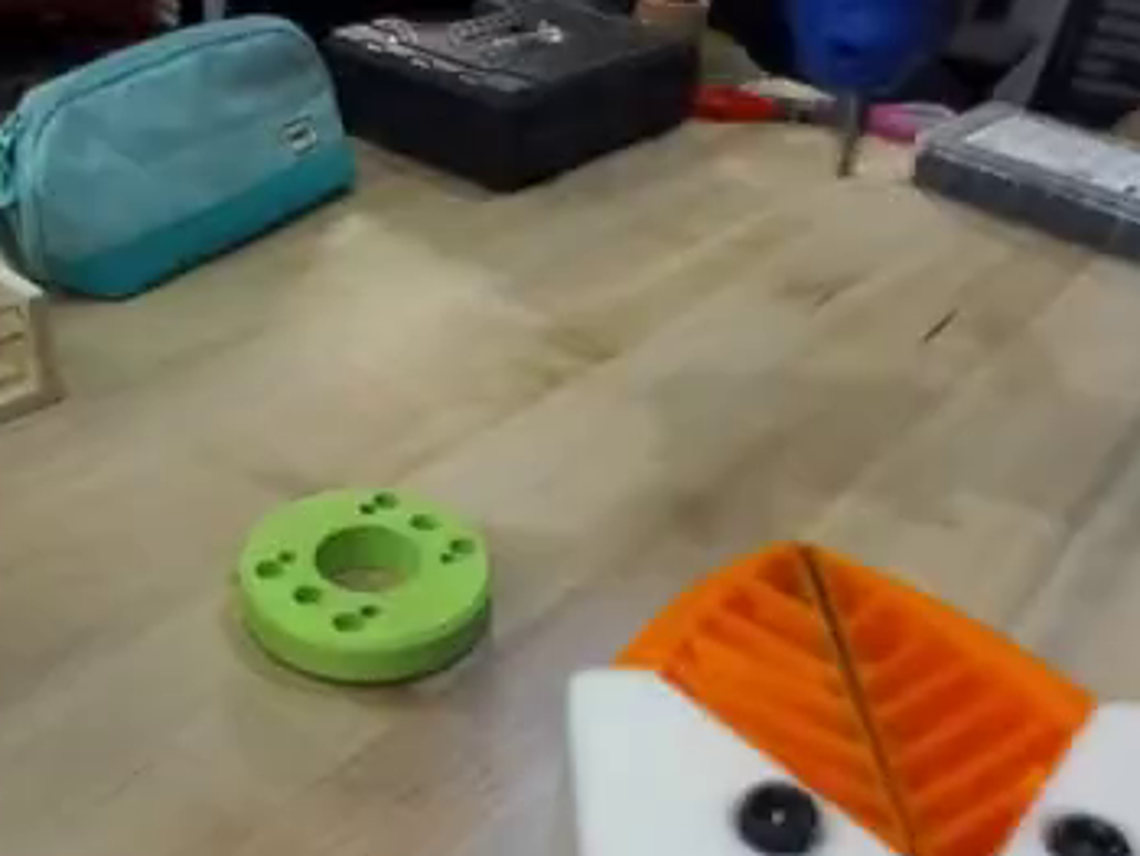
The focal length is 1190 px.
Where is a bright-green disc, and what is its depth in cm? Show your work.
Location: (363, 574)
Endpoints: (242, 585), (490, 585)
Apparent size = 490 - 242 = 248 px
True size: about 8.4 cm
Distance from the camera = focal length * true size / apparent size = 1190 * 8.4 / 248 = 40.3 cm
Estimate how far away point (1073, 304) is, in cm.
69.4
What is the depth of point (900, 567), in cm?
47.5
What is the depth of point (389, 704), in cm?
38.9
